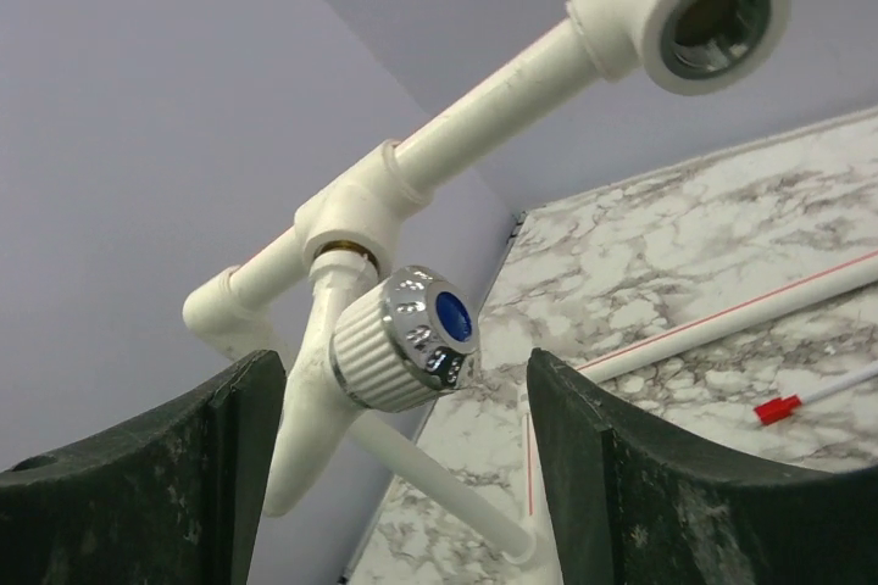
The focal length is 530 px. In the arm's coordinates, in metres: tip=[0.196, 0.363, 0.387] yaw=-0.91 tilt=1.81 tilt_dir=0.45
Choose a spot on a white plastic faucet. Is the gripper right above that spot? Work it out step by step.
White plastic faucet: at (392, 340)
Going straight down, the gripper lands at: (404, 362)
Error right in the picture ≈ 0.006 m (measured in the arm's xy plane; from this camera angle, the point appears left of the landing spot)
Error up in the picture ≈ -0.006 m (measured in the arm's xy plane; from this camera angle, the point appears above the landing spot)
Picture right, in the arm's axes = (cos(yaw), sin(yaw)) = (cos(-0.91), sin(-0.91)) = (0.614, -0.790)
Picture up, in the arm's axes = (-sin(yaw), cos(yaw)) = (0.790, 0.614)
Move = error right × picture right + error up × picture up = 0.006 × (0.614, -0.790) + (-0.006) × (0.790, 0.614) = (-0.001, -0.008) m
Goal = tip + move = (0.196, 0.363) + (-0.001, -0.008) = (0.195, 0.355) m
Distance to move = √((-0.001)² + (-0.008)²) = 0.008 m
Lined up (within 0.02 m)? 0.008 < 0.02, so yes
